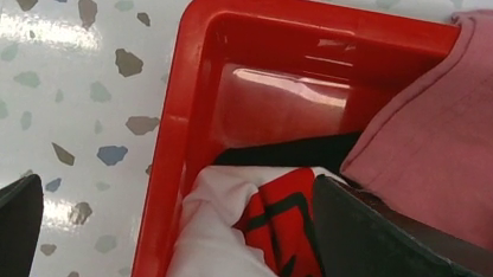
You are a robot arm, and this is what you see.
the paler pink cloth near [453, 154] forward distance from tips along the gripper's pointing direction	5.7 cm
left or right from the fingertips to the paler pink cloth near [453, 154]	right
